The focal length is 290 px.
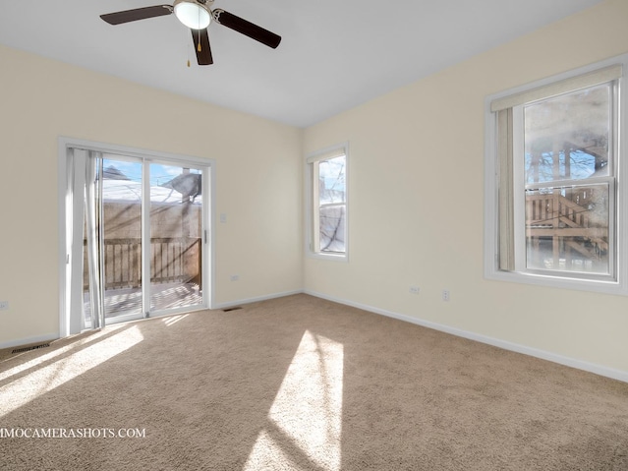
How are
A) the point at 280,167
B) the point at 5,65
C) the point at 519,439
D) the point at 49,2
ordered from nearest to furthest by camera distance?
the point at 519,439
the point at 49,2
the point at 5,65
the point at 280,167

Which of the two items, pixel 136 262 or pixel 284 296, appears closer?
pixel 136 262

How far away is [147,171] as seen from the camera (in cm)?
372

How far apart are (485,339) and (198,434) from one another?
8.88ft

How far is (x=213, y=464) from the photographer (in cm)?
141

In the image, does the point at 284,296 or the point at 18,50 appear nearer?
the point at 18,50

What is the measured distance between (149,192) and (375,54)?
3.13 m

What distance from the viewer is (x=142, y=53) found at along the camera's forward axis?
2.93 meters

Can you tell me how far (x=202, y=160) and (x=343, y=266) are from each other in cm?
256

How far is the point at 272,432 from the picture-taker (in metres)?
1.64

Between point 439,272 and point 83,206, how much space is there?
4.07 meters

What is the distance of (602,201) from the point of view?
2.34 meters

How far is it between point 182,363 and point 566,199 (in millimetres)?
3632

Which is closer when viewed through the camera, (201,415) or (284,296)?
(201,415)

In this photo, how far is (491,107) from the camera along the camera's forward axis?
282 centimetres

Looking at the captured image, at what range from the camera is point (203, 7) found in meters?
1.94

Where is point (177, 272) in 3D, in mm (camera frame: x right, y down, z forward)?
(-1901, 518, 4030)

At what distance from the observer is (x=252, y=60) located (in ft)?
9.93

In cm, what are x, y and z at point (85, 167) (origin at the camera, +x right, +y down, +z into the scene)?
(-254, -75, 322)

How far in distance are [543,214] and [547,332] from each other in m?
1.05

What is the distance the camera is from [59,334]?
10.1 feet

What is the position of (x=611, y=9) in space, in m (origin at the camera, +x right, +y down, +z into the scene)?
(2.27, -1.72, 2.20)

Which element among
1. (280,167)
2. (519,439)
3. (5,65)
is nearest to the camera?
(519,439)
